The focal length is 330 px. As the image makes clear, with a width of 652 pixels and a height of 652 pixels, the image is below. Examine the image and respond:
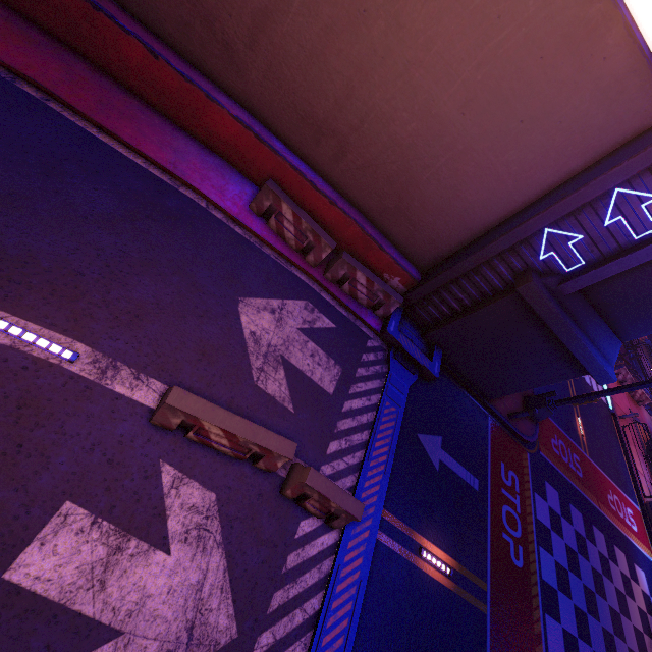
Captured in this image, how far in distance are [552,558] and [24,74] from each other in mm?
19633

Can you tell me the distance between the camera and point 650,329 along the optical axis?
9.00 metres

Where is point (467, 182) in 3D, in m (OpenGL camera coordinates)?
(3.70, 3.75, -8.55)

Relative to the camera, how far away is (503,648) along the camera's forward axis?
8.27m

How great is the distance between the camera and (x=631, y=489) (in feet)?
61.3

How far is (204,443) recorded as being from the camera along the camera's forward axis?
19.3 ft

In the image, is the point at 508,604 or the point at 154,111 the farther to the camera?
the point at 508,604

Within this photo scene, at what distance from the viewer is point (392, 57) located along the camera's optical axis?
280 inches

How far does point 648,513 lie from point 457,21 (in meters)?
25.2

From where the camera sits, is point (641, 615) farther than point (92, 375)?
Yes

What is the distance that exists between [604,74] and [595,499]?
17253 mm

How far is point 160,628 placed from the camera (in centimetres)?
464

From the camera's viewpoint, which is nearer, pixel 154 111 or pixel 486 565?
pixel 154 111

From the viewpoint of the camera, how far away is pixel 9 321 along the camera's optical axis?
502 centimetres

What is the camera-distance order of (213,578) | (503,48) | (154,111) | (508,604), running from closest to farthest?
(213,578) → (503,48) → (154,111) → (508,604)

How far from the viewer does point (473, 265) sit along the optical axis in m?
9.23

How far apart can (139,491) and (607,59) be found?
37.5 ft

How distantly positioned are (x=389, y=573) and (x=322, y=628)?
199 centimetres

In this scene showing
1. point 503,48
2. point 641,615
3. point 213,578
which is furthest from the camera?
point 641,615

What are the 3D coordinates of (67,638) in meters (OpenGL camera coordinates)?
(-3.24, -3.92, -4.09)

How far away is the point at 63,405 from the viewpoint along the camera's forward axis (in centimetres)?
499

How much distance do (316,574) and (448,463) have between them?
17.8ft

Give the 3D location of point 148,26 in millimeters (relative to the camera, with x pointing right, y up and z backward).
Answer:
(-4103, 6900, -7523)
